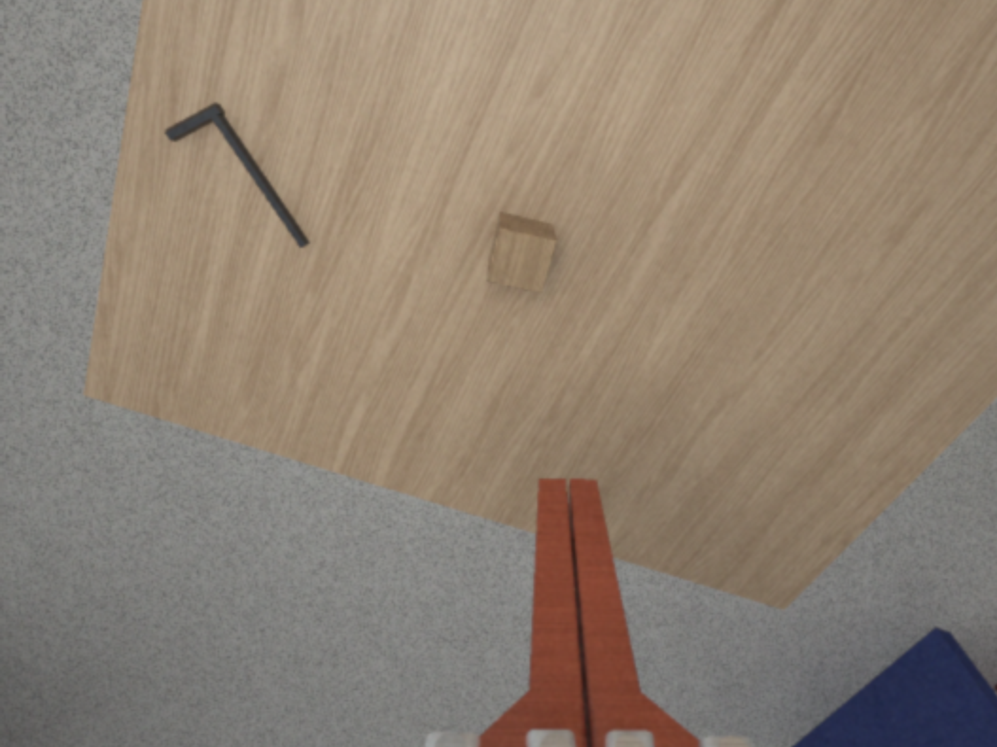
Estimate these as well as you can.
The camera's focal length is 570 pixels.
the hex key at (243, 156) lateral displacement from the jaws (millimetres; positive means right)	-169
the spot at (980, 267) lateral displacement from the jaws (millimetres; positive means right)	+285
the cube at (521, 252) lateral displacement from the jaws (millimetres; use signs: + is right)	-15
the spot at (434, 118) lateral displacement from the jaws (millimetres; use signs: + is right)	-64
Cam-frame gripper up/down to face the hex key at (243, 156)	up
distance from camera to the cube at (521, 252) (millimetres)	320
